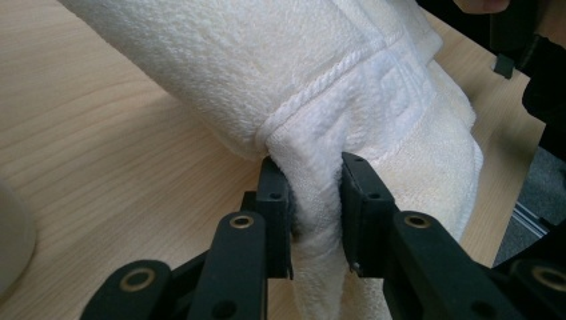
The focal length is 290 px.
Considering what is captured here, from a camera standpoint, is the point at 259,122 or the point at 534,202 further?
the point at 534,202

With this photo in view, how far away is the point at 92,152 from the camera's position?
0.547 ft

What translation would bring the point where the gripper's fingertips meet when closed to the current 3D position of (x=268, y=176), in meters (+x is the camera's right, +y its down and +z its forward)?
(-0.014, -0.002, -0.025)

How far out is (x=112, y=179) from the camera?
0.161 meters

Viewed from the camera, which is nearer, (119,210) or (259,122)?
(259,122)

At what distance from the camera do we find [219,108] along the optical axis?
8.5cm

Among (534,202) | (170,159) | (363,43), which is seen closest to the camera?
(363,43)

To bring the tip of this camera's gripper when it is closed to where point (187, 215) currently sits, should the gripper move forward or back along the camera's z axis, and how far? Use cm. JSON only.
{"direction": "forward", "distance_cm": 4.7}

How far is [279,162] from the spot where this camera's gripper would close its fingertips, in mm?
27

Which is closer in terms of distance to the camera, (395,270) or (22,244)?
(395,270)

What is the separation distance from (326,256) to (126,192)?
0.398ft

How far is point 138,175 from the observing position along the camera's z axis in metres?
0.166

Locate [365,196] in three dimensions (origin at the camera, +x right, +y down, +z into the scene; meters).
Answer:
(0.021, 0.009, 0.075)

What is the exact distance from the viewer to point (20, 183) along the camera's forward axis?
0.149 metres

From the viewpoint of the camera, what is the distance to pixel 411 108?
0.133m

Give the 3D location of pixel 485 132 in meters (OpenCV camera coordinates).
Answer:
(0.186, -0.025, 0.265)

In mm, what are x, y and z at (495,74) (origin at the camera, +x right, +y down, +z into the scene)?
(243, -99, 329)

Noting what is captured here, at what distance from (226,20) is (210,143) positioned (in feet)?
0.390

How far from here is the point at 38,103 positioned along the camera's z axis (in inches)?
6.92

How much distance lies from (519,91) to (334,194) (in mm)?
348

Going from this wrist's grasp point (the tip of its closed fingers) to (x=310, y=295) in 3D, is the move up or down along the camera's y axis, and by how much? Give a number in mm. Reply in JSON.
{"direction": "down", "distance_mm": 36}

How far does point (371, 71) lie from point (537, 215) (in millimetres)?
1345

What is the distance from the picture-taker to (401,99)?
0.125 meters

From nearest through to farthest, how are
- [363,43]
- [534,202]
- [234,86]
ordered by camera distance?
1. [234,86]
2. [363,43]
3. [534,202]

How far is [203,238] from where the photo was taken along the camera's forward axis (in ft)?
0.511

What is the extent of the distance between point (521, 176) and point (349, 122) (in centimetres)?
23.2

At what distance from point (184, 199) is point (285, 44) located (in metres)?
0.113
